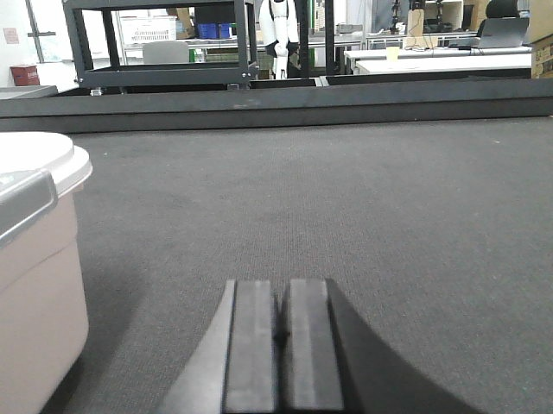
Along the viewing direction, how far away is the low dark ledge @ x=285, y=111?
About 35.8 inches
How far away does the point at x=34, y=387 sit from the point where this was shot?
About 9.5 inches
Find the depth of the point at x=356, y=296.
About 14.3 inches
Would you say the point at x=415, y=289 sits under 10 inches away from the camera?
No
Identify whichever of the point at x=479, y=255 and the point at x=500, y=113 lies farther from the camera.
The point at x=500, y=113
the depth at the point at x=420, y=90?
About 35.2 inches
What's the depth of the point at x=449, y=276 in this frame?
About 15.1 inches
